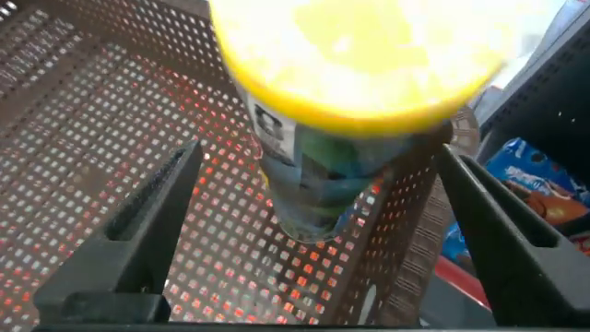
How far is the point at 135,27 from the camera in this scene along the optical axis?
30.4 centimetres

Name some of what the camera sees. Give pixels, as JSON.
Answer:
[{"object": "basket mesh", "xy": [83, 111]}]

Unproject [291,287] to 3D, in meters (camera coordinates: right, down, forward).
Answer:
(-0.005, 0.099, 0.255)

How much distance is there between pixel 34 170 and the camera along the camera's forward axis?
0.943 feet

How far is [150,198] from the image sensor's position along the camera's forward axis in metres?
0.096

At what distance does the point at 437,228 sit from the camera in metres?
0.190

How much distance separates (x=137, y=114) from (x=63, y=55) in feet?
0.405

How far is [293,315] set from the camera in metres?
0.248

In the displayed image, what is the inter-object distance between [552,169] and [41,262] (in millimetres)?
642

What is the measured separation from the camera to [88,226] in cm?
27.0

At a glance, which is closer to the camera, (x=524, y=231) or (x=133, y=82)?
(x=524, y=231)

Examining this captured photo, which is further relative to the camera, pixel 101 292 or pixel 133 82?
pixel 133 82

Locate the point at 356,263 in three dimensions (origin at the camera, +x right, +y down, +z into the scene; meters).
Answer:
(0.049, 0.078, 0.253)

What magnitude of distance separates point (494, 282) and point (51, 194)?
0.347 meters

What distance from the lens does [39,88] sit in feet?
1.049

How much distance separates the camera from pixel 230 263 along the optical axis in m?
0.264

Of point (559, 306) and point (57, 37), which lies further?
point (57, 37)

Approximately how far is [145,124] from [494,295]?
0.313 metres
